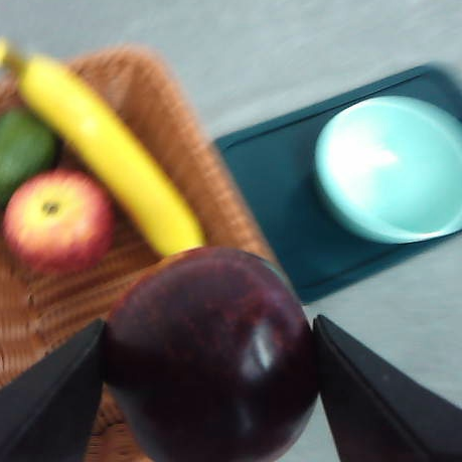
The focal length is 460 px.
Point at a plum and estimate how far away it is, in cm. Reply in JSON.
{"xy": [213, 354], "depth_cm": 10.0}
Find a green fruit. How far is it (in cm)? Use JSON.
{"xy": [8, 157], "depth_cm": 31.6}
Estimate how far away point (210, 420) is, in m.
0.10
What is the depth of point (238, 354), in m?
0.10
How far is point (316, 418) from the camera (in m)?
0.33
